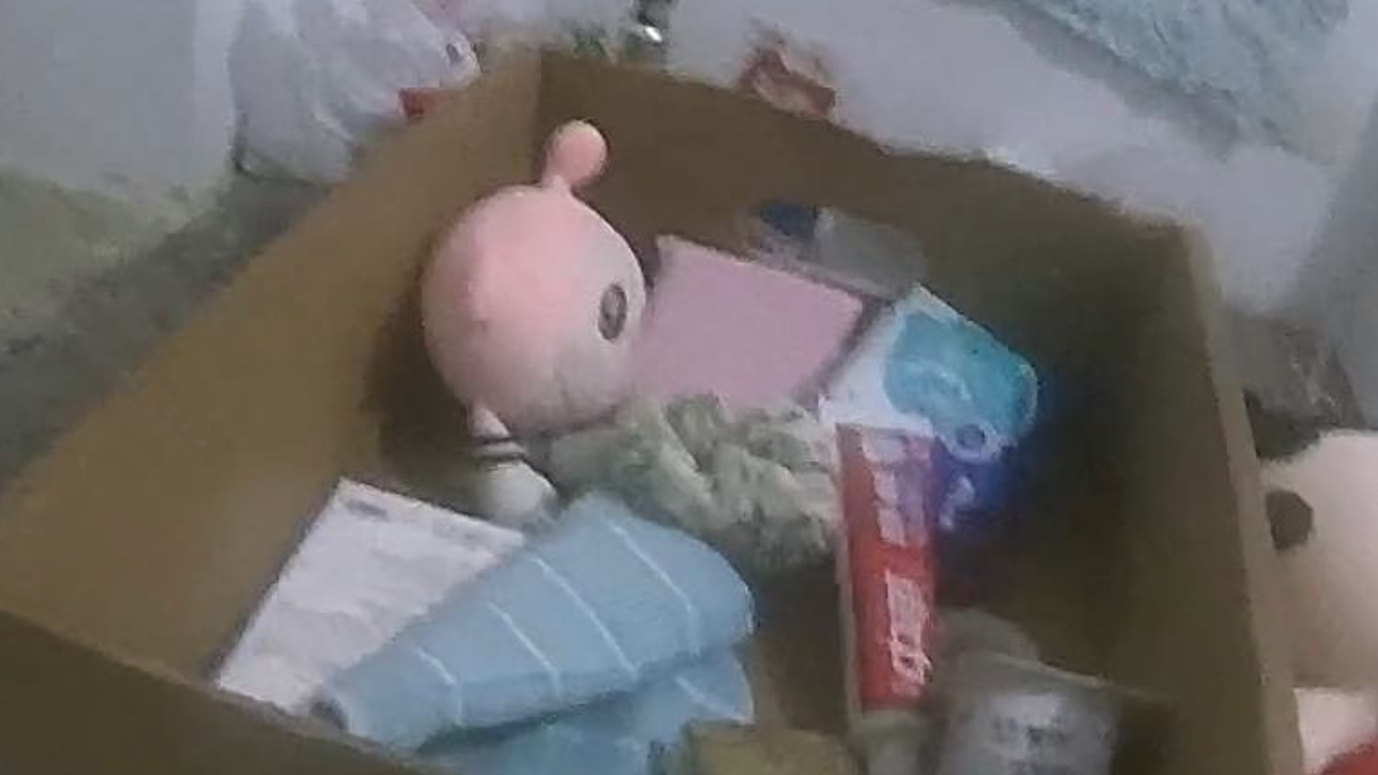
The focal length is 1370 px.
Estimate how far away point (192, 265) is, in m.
1.35
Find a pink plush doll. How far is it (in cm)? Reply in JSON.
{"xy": [533, 305], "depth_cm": 44.9}
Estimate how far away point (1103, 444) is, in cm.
50.8
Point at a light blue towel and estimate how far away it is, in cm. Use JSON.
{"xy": [544, 648], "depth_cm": 35.6}
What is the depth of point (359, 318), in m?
0.45
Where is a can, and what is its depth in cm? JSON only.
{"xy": [1016, 761], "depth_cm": 34.4}
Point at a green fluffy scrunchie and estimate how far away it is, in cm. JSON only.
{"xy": [715, 460], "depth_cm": 43.0}
